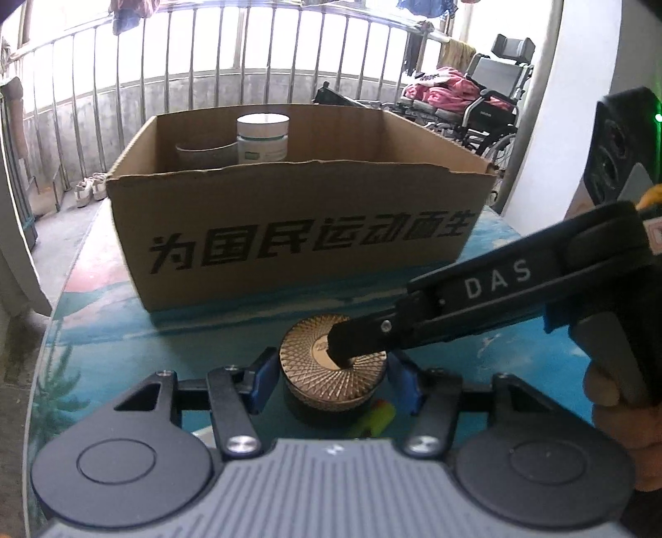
> Give me the range from the camera to the spot at pixel x=557, y=349. Use centimetres. Return JSON.
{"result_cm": 24.2}
> Give me the range from the camera to the spot at pixel x=486, y=279. Use centimetres. Return JSON.
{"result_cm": 8.5}
> Give me the range from the camera to the spot at pixel x=256, y=238. Use centimetres. Return JSON.
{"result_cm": 20.7}
> Give me the range from the camera to the spot at pixel x=474, y=128. Use centimetres. Return JSON.
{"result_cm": 122.2}
> Give me the range from the camera to the spot at pixel x=363, y=31. Use centimetres. Return JSON.
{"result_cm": 149.1}
> Give me the range from the camera to the spot at pixel x=372, y=135. Use centimetres. Return JSON.
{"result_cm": 41.2}
